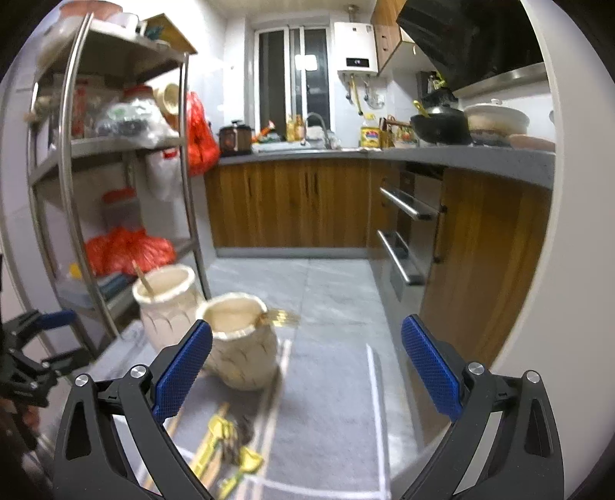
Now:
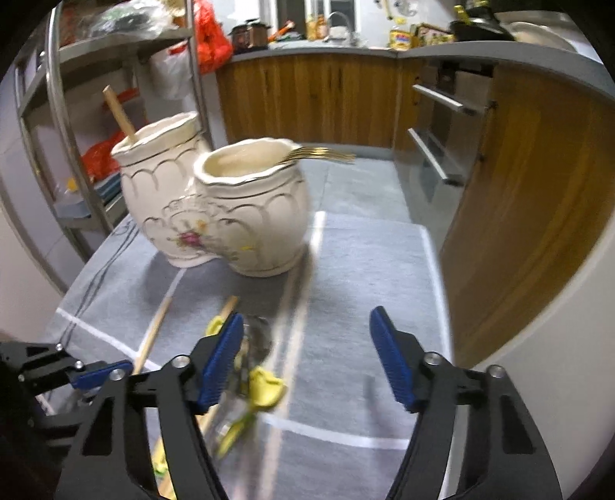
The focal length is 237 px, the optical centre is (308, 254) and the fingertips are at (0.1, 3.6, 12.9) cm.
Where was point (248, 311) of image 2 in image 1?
[236, 412]
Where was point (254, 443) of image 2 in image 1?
[243, 493]
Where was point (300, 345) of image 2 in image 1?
[272, 435]
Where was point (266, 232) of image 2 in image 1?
[248, 366]
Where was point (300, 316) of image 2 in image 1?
[272, 417]
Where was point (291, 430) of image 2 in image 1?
[267, 485]
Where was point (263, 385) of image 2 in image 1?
[248, 458]
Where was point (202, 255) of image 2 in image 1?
[202, 372]
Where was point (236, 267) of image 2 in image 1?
[227, 384]
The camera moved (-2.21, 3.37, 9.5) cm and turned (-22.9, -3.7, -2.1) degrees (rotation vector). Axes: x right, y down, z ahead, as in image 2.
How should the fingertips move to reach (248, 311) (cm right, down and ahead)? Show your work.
In image 1: (236, 412)
Lens distortion: too large to triangulate
Depth by eye ≈ 18.2 cm
Right of the camera ≈ -4.8 cm
Down from the camera ≈ 4.5 cm
From the fingertips = (right, down, depth) - fingertips = (-4.8, 4.5, 18.2) - (0.1, 3.6, 12.9) = (-4.9, 0.9, 5.3) cm
Would the fingertips close on that exact spot? no
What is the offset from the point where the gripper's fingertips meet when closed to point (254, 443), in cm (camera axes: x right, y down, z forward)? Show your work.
In image 1: (243, 493)
Lens distortion: too large to triangulate
Depth by eye ≈ 11.0 cm
Right of the camera ≈ -3.3 cm
Down from the camera ≈ 11.8 cm
From the fingertips = (right, down, depth) - fingertips = (-3.3, 11.8, 11.0) - (0.1, 3.6, 12.9) = (-3.4, 8.2, -1.9) cm
Would the fingertips close on that exact spot? no
